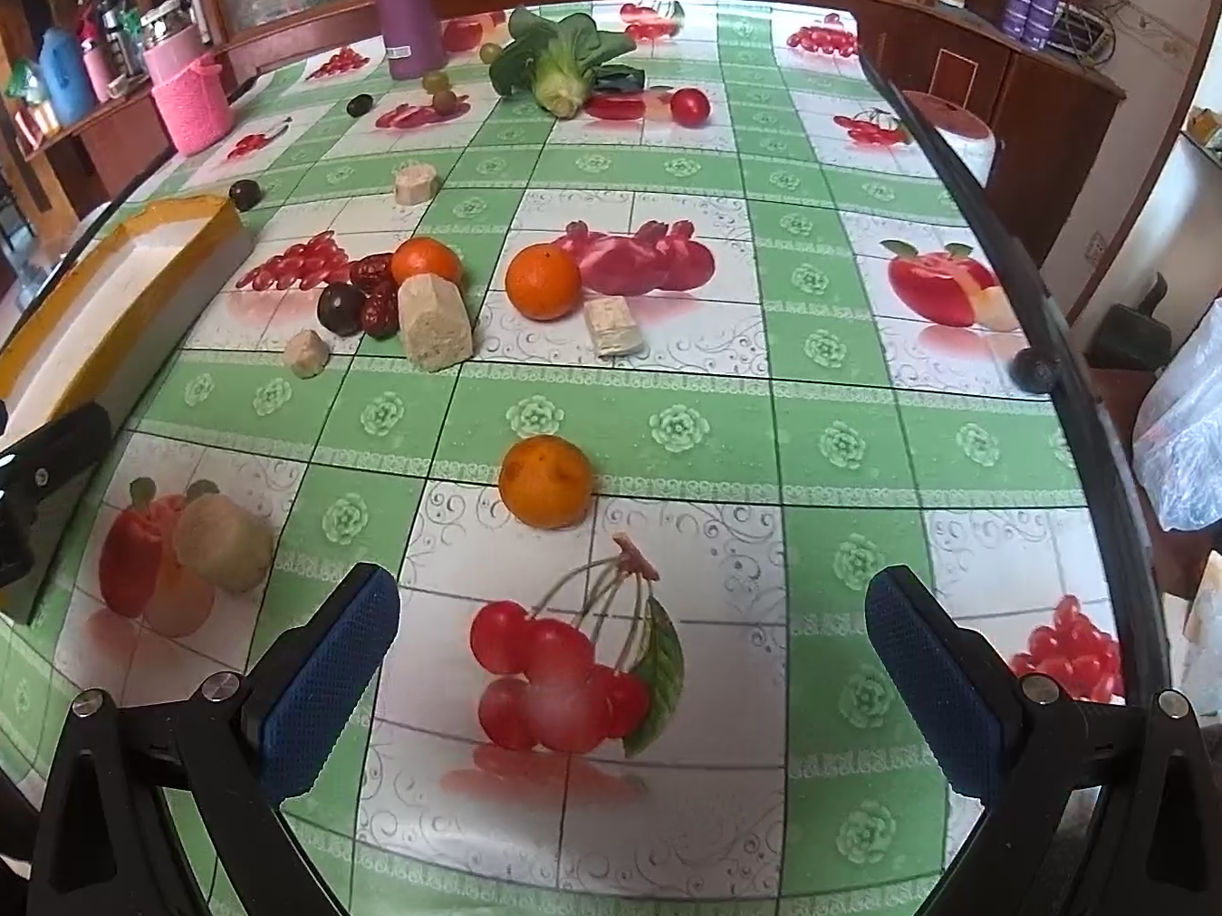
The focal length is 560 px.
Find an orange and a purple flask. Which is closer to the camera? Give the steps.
Orange: at (544, 482), depth ~ 17.8 cm
Purple flask: at (414, 28), depth ~ 43.5 cm
Compare the depths: 17.8 < 43.5
Closer to the camera: orange
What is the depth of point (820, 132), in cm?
38.1
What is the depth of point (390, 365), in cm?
24.1
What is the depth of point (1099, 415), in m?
0.218
